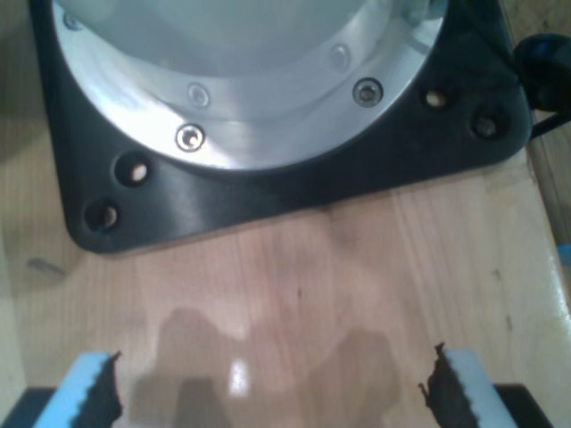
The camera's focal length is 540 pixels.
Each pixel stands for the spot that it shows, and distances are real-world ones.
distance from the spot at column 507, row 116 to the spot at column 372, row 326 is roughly 7.6 cm
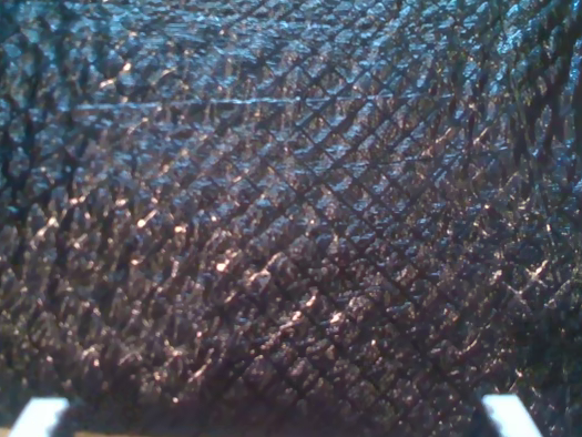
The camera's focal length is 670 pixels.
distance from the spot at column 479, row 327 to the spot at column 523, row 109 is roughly 8.4 cm
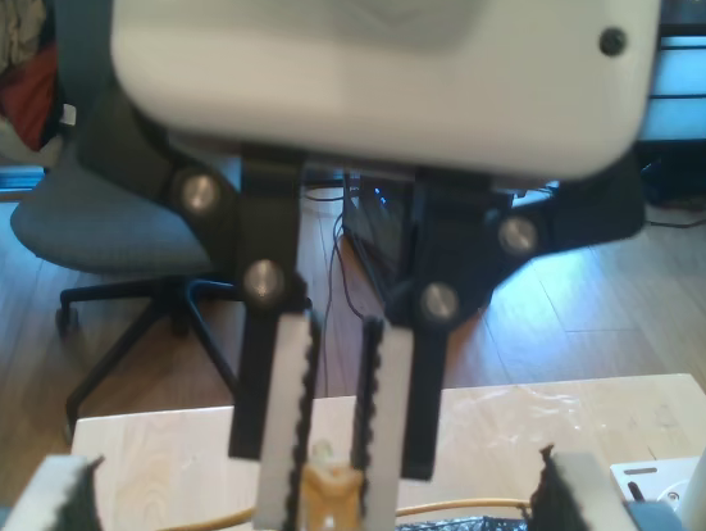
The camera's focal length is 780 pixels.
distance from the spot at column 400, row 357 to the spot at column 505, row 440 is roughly 56.8 cm
